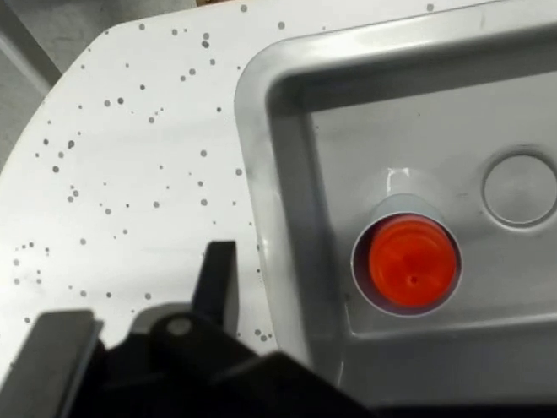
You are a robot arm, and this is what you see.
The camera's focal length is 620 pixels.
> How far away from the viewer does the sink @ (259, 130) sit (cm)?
Looks like 27.3 cm.
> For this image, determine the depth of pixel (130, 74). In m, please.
It's roughly 0.282 m from the lens.
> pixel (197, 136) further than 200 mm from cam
Yes.
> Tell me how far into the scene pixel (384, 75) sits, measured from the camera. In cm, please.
32.0 cm.
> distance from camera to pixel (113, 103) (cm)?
I'd say 28.7 cm.
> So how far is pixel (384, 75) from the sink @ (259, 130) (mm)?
My estimate is 86 mm.
